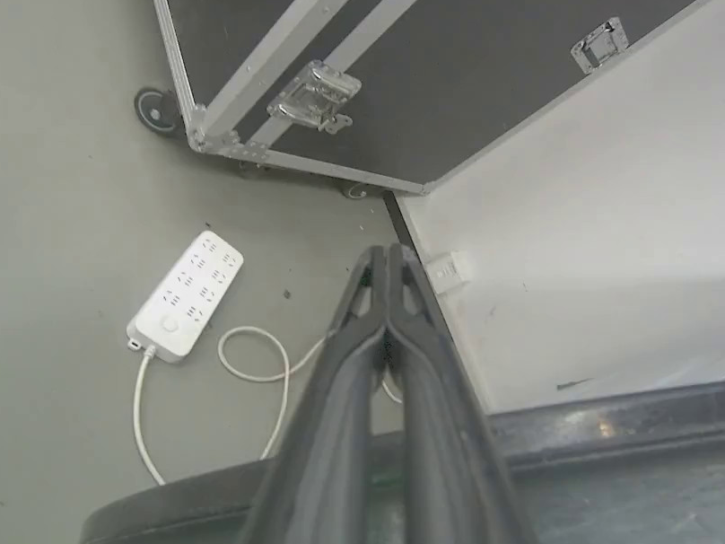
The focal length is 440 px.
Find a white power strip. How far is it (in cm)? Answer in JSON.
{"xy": [166, 328], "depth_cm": 68.6}
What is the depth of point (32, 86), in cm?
78.1
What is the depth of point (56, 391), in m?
0.56
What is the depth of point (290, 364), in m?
0.85
